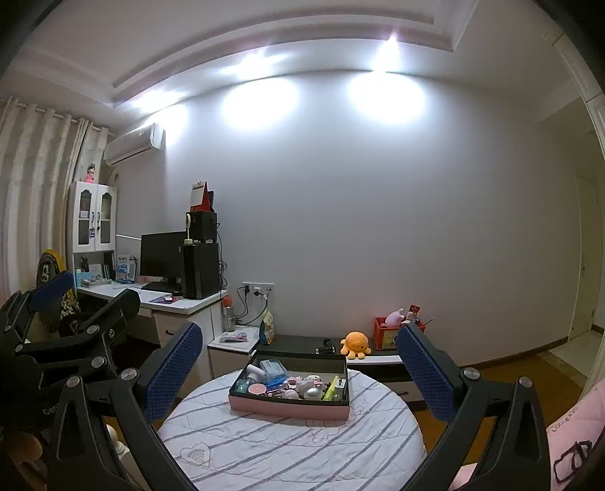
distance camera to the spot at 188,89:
155.4 centimetres.
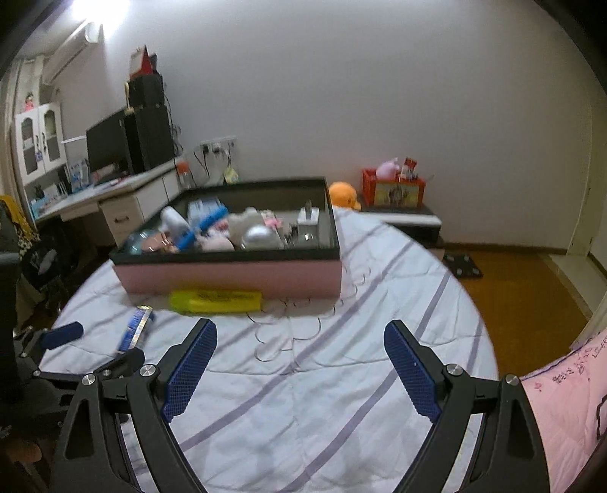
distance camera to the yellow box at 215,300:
21.9 centimetres.
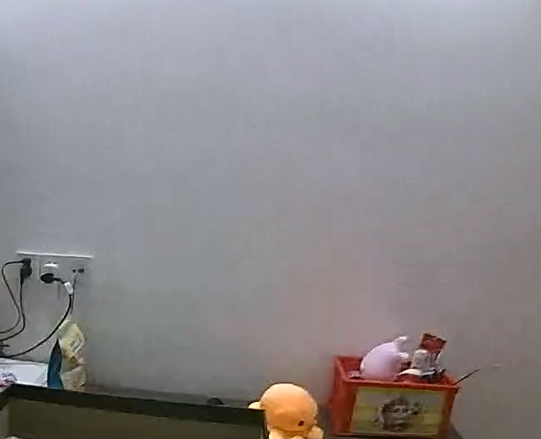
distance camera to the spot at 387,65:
145.4 centimetres.
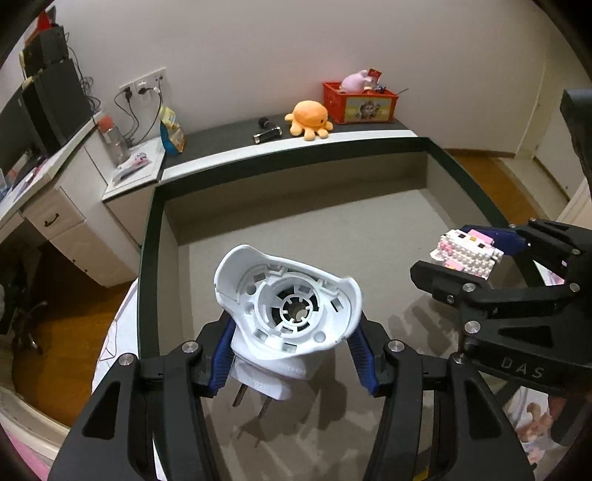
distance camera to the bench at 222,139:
88.6 centimetres.
